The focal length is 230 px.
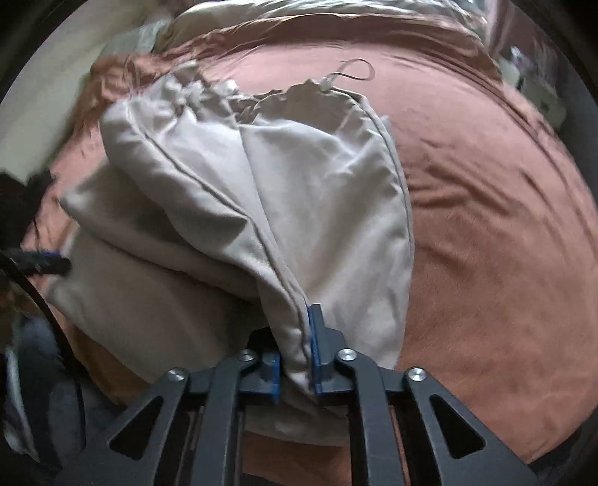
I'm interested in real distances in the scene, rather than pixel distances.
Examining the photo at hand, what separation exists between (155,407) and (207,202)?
0.290 feet

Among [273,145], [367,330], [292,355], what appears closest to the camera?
[292,355]

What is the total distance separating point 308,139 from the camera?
0.615 feet

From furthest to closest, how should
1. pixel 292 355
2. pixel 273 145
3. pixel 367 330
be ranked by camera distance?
pixel 273 145, pixel 367 330, pixel 292 355

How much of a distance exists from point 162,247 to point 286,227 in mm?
82

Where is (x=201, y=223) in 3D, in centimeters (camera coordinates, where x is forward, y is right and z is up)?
(10.3, -4.4, 1.3)

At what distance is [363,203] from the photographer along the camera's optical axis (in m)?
0.159

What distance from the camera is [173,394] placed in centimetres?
5.7

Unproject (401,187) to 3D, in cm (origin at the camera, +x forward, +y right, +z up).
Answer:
(16.1, 8.0, 4.8)

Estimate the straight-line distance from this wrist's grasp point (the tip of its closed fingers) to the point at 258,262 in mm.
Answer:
48

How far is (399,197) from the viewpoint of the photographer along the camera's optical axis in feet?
0.512

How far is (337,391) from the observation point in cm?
6.8

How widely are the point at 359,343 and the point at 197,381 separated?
8.8 centimetres

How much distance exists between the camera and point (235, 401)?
0.058m

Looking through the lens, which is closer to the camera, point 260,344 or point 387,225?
point 260,344

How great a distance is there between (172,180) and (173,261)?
43 mm

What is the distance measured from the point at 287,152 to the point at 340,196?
6.5 cm

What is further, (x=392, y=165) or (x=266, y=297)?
(x=392, y=165)

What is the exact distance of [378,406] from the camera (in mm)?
54

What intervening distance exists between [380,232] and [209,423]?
0.458ft

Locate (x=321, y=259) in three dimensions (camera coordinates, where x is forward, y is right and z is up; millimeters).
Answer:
(146, 15, -6)

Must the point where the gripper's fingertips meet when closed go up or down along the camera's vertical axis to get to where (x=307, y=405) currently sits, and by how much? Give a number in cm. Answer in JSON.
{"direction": "down", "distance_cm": 3.5}

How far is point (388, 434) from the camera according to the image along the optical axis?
0.141 ft

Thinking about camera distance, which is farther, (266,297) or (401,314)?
(401,314)

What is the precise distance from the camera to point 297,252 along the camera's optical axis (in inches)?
5.88

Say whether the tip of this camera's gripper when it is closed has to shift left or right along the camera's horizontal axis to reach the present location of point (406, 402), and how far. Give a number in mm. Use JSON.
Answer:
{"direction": "right", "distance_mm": 36}

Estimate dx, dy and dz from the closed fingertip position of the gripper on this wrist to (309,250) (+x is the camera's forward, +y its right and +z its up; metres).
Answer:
(0.021, 0.007, 0.036)
